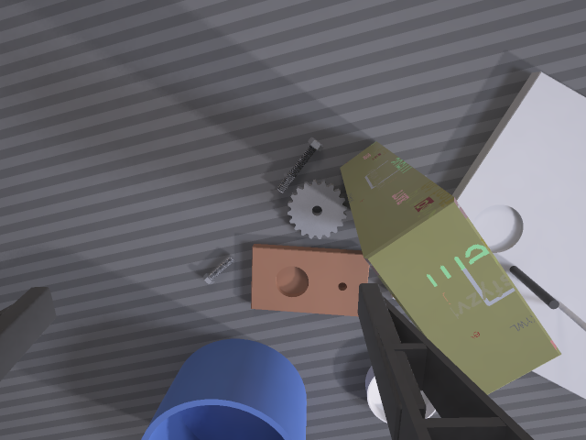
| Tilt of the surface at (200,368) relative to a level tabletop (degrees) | 89 |
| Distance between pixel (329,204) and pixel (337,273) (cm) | 5.0 |
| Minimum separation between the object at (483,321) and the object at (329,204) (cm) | 0.9 |
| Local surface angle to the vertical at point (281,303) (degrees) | 90 |
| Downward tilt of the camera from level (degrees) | 74 |
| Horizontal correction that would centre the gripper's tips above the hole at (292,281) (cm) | 7.5 |
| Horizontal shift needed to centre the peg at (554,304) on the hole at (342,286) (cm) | 11.6 |
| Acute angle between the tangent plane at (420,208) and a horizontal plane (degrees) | 90 |
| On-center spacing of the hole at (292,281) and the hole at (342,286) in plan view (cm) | 3.6 |
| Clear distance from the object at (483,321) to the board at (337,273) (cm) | 1.8 |
